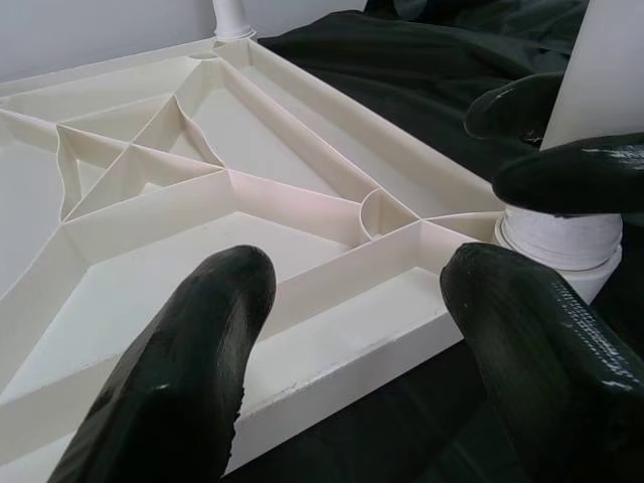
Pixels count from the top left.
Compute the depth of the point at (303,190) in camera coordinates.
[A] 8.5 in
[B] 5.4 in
[B] 5.4 in
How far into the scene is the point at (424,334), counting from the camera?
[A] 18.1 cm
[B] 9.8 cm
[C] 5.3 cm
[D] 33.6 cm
[B] 9.8 cm
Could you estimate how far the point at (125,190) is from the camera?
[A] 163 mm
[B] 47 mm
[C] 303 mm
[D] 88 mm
[A] 163 mm
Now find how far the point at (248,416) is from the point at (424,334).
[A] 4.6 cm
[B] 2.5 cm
[A] 4.6 cm
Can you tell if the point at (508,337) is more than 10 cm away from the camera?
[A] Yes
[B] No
[B] No
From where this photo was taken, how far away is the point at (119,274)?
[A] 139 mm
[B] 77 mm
[A] 139 mm
